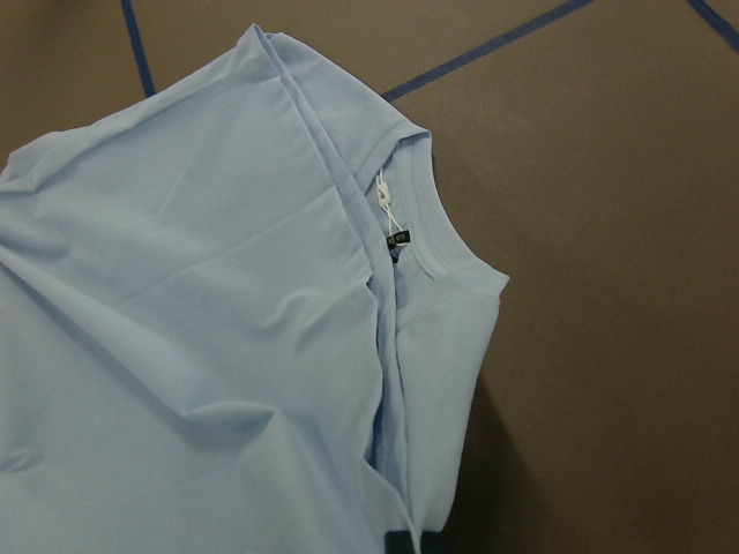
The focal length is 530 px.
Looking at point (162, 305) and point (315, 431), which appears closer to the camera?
point (315, 431)

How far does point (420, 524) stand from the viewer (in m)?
0.191

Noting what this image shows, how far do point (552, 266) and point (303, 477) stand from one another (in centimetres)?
19.5

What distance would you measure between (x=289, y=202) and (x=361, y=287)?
0.287 ft

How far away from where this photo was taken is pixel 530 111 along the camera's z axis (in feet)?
1.203

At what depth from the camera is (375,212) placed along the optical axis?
0.366m

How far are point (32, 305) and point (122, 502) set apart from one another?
0.163 m

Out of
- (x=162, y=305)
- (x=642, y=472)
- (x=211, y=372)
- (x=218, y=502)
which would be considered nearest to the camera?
(x=642, y=472)

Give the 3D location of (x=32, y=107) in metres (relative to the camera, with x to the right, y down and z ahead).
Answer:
(-0.315, -0.156, 0.496)

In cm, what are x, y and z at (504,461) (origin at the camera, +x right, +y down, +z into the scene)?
(7.2, 10.1, 29.1)

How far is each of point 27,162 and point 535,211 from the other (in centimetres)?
40.3

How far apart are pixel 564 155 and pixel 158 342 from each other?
0.297 metres

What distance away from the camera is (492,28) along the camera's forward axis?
40.1cm

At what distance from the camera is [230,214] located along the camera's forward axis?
1.266 feet

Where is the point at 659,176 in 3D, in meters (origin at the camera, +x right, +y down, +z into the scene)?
(0.177, -0.061, 0.327)

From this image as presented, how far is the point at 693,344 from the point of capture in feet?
0.947

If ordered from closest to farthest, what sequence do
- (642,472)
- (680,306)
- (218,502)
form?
(642,472) → (680,306) → (218,502)

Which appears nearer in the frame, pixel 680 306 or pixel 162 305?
pixel 680 306

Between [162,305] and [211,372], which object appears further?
[162,305]

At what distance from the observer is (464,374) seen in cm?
23.5

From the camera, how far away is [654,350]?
0.961ft

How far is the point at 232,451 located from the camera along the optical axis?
33.4 centimetres

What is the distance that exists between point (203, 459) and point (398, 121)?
0.858 ft
